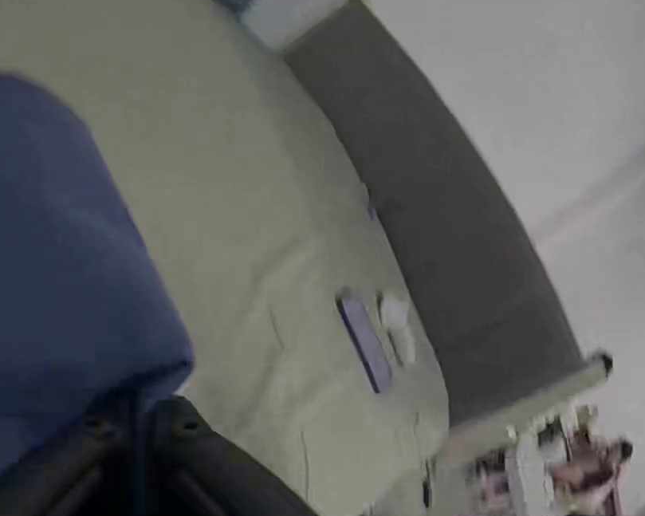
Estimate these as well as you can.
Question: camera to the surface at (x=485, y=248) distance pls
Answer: Approx. 36.2 inches

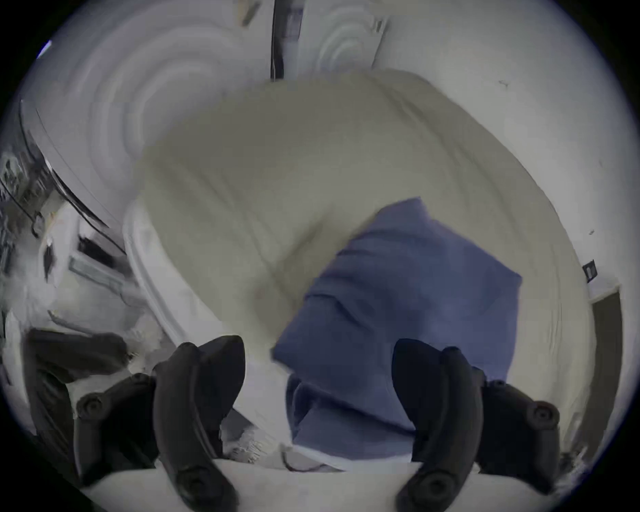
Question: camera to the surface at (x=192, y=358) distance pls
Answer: Approx. 2.5 inches

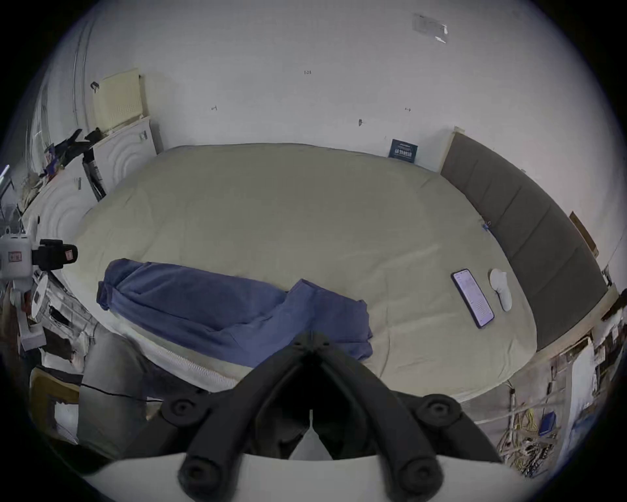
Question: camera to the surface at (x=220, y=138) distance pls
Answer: Approx. 41.6 inches

